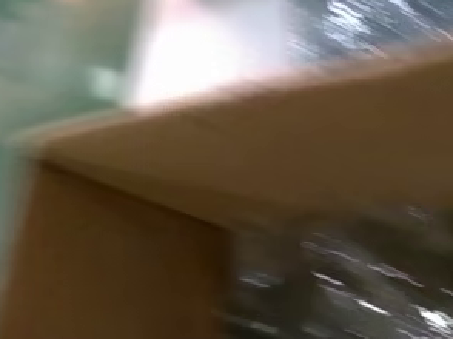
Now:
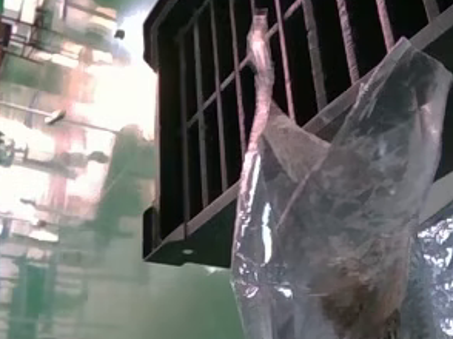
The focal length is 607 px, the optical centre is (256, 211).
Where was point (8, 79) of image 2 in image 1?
out of view
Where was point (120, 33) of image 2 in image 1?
out of view
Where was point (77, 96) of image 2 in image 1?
out of view
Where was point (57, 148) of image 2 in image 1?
out of view
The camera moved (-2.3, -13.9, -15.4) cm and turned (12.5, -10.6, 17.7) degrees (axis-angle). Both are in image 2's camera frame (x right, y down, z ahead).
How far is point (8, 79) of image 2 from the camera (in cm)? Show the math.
Match in image 1: out of view, so can't triangulate
Estimated depth ≈ 751.9 cm
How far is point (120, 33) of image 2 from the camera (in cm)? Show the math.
Match in image 1: out of view, so can't triangulate
Estimated depth ≈ 467.5 cm
